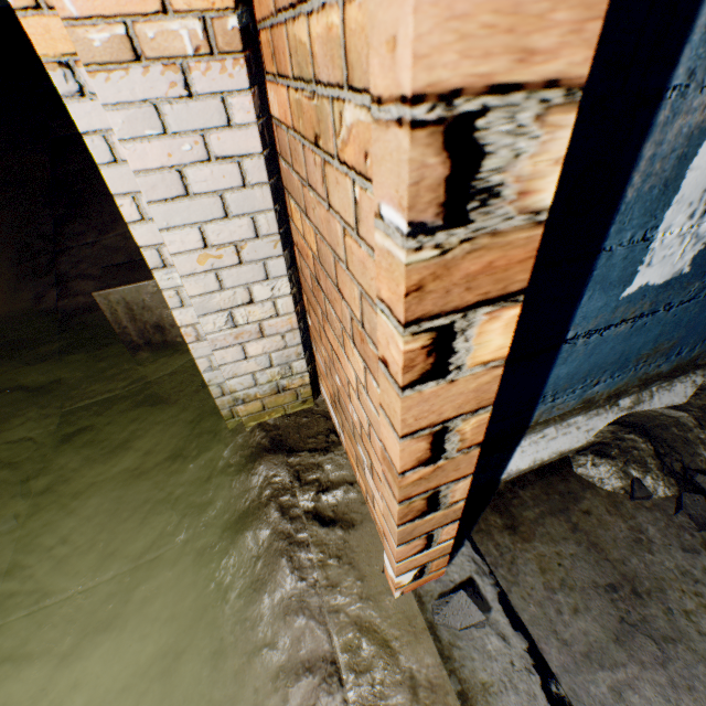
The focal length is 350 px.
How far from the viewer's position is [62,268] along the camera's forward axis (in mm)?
2801

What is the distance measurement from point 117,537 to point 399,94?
2.08 meters

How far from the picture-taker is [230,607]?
1.27 m

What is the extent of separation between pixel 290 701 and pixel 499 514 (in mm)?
887

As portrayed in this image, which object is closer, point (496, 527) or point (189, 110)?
point (189, 110)

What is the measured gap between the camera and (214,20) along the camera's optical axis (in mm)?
799

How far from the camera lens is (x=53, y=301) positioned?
2.80 m

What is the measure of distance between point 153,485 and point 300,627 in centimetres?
114

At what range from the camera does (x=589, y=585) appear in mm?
1149

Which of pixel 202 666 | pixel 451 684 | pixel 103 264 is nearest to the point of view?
pixel 451 684

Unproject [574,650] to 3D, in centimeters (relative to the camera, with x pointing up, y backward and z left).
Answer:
(-87, -103, -65)

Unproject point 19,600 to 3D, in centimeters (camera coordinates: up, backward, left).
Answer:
(-107, -152, 144)

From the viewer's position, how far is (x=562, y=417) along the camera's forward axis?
1447mm

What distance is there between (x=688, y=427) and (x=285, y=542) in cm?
172

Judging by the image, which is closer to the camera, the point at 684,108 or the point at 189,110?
the point at 684,108

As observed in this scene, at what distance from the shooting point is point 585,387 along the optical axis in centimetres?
139

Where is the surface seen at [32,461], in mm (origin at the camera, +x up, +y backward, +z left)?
(-684, -2223, 2018)

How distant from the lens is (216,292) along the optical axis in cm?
126

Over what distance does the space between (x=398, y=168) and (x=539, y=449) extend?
4.75ft

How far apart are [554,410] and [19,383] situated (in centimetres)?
338

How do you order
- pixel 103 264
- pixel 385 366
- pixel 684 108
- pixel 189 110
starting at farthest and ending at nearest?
pixel 103 264 → pixel 189 110 → pixel 684 108 → pixel 385 366

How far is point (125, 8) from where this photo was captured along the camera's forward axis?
740mm

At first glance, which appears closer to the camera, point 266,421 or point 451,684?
point 451,684
